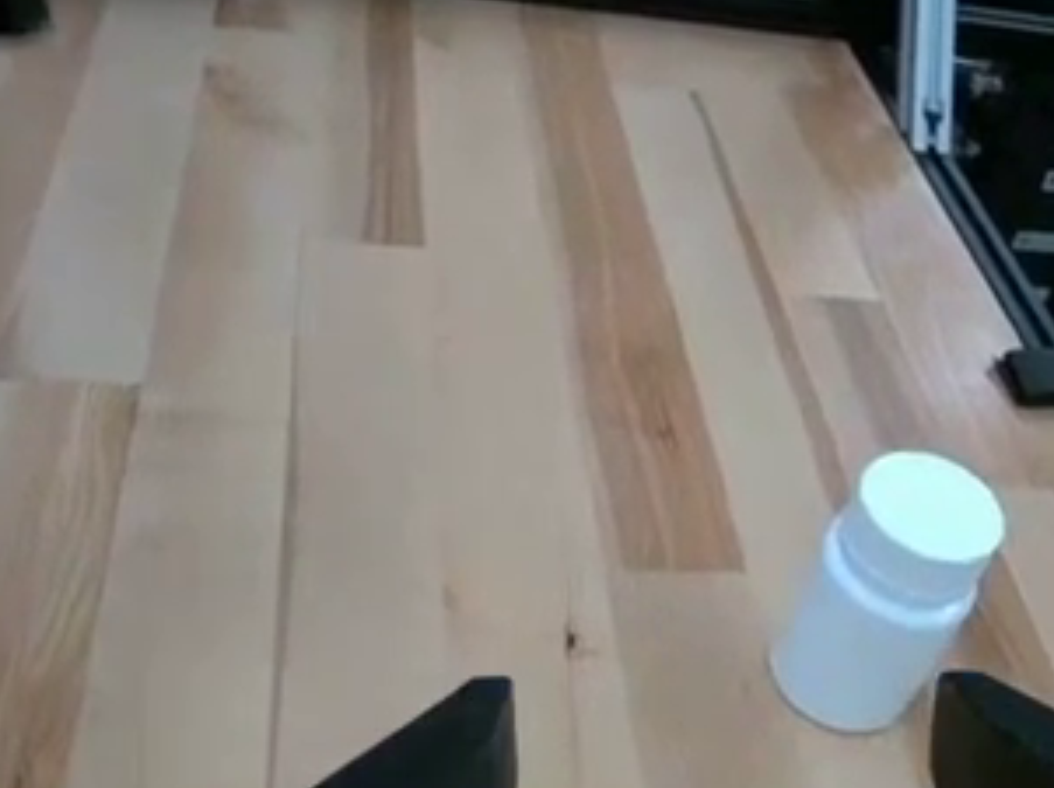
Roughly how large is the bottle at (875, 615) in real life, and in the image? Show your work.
Physical size ≈ 7.6 cm
Edge pixels: (823, 722), (951, 465)
Size in pixels = √((951 − 823)² + (722 − 465)²) = 287 px
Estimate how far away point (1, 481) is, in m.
0.307
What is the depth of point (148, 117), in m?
0.438
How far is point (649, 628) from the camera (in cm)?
31.6
